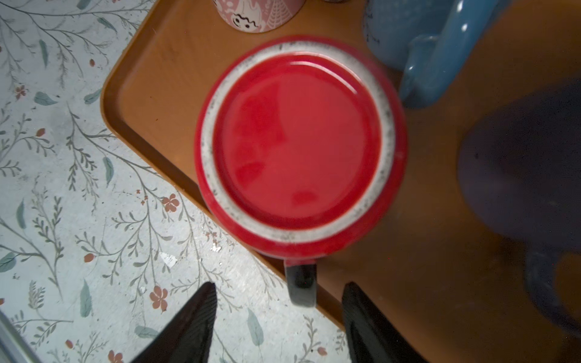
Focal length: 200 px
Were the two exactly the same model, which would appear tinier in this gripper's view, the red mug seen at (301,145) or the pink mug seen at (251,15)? the pink mug
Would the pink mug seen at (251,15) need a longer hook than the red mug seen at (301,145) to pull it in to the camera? yes
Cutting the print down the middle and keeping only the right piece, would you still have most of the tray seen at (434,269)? yes
